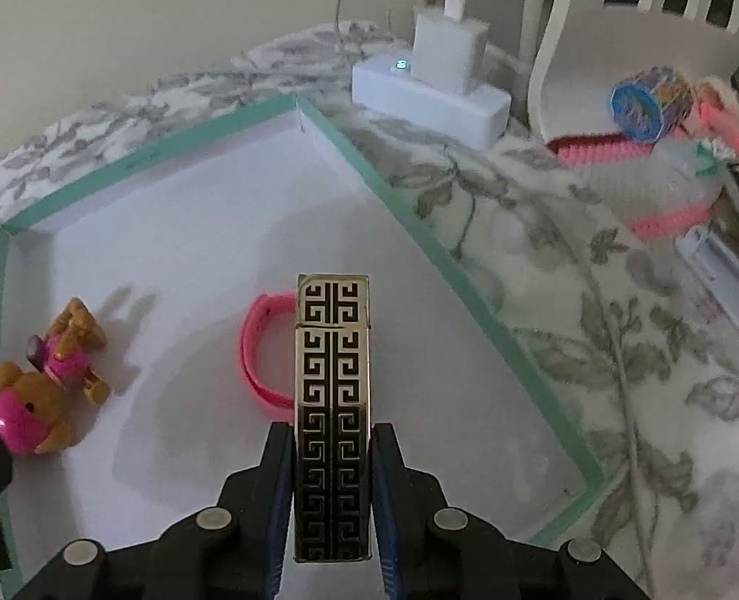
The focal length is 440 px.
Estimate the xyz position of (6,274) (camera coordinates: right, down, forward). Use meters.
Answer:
(-0.227, -0.019, 0.210)

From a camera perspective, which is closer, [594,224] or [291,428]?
[291,428]

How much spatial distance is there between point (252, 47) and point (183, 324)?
37.0cm

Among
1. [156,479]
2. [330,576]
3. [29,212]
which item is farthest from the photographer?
[29,212]

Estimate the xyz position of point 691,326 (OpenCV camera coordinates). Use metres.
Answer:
(0.184, 0.013, 0.203)

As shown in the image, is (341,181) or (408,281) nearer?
(408,281)

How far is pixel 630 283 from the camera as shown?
0.220 metres

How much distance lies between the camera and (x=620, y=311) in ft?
0.685

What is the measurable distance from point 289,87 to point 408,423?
299 millimetres

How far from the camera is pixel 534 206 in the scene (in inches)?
9.99

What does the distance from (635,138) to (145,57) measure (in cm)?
48.2

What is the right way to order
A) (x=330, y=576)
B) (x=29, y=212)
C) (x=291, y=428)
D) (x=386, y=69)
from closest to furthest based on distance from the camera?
1. (x=291, y=428)
2. (x=330, y=576)
3. (x=29, y=212)
4. (x=386, y=69)

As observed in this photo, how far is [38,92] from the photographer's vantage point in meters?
0.334

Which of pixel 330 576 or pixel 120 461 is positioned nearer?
pixel 330 576

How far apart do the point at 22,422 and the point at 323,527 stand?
5.52 inches

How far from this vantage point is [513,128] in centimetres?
30.4

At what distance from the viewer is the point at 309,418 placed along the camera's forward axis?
0.108m

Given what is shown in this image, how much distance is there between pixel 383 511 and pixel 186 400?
0.414 feet

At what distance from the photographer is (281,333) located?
19.9cm

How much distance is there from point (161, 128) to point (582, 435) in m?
0.358

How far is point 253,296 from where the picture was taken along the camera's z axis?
214mm

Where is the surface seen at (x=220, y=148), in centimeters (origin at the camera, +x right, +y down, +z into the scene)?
(-10.0, -10.5, 27.9)

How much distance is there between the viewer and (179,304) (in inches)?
8.35
